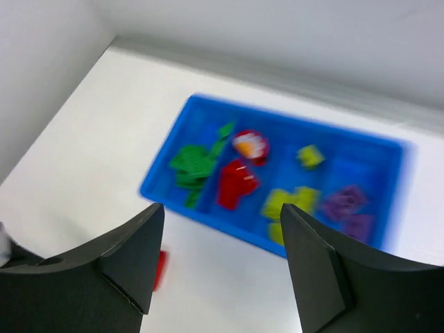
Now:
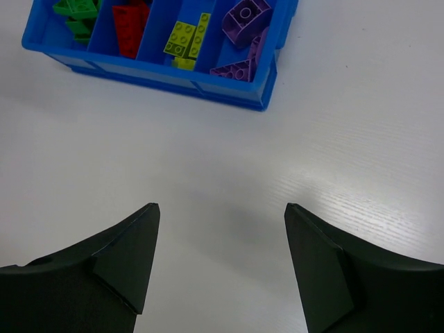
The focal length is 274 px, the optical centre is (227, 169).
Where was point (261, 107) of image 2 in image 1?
hidden
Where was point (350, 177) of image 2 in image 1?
out of view
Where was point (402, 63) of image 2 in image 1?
out of view
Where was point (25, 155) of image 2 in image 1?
hidden
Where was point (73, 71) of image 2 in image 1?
hidden
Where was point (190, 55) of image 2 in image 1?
hidden
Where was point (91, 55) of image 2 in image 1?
[208, 221]
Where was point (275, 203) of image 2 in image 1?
out of view
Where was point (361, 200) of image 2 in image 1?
out of view
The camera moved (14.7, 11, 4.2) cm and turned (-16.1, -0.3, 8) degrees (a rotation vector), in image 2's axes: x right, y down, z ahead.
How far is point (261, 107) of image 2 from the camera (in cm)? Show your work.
Match in image 1: hidden, so can't triangulate
Estimated depth ≈ 34.5 cm
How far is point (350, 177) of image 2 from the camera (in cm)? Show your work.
Match in image 1: out of view, so can't triangulate
Estimated depth ≈ 32.0 cm
